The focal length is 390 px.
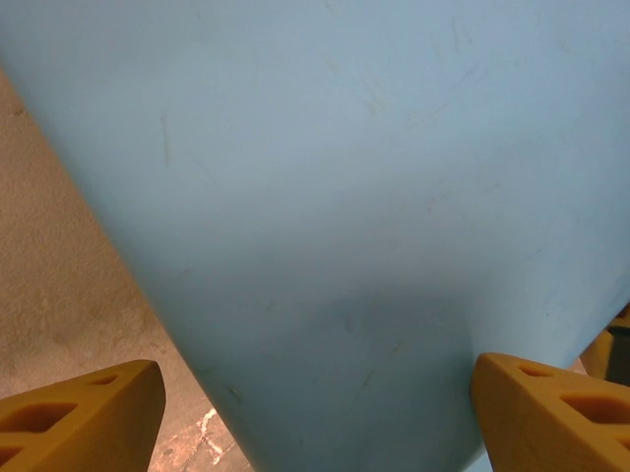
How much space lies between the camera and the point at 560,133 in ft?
0.313

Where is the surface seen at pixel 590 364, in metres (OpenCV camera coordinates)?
(0.120, 0.056, 0.163)

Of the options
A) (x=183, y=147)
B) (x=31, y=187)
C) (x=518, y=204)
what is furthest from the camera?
(x=31, y=187)

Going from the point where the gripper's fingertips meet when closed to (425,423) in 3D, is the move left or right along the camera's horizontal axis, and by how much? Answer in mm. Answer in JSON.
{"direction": "right", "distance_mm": 25}

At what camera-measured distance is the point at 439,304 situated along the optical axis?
8.6 cm

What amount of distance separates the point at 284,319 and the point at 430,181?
0.043 m

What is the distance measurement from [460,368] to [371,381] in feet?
0.077

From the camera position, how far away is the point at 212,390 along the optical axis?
0.077m

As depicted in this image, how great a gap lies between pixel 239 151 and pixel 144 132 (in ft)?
0.056

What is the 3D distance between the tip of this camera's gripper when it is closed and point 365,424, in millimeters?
18

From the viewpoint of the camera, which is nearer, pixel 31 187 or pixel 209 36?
pixel 209 36

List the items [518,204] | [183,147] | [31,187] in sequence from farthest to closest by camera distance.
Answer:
[31,187] → [518,204] → [183,147]

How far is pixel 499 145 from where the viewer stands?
0.090 meters

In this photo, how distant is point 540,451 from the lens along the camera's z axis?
0.221ft

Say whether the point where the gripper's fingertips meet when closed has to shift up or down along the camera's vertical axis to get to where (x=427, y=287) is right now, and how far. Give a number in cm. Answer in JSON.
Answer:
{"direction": "up", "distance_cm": 2.2}

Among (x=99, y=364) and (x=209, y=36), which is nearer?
(x=209, y=36)

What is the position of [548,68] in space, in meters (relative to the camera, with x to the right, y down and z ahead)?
(0.059, -0.041, 0.094)

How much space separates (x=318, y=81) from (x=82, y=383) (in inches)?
3.07

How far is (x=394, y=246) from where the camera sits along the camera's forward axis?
0.083m

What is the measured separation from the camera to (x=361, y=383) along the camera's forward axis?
0.262 feet

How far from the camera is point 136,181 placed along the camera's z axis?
67 mm

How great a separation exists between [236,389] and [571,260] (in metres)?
0.089

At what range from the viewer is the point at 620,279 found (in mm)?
107

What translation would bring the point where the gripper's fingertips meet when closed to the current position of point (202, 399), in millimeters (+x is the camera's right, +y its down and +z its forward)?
(-41, 27, 47)

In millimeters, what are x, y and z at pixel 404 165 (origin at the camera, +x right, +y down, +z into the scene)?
(20, -15, 82)

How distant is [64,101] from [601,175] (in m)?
0.124

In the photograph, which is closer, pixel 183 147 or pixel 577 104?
pixel 183 147
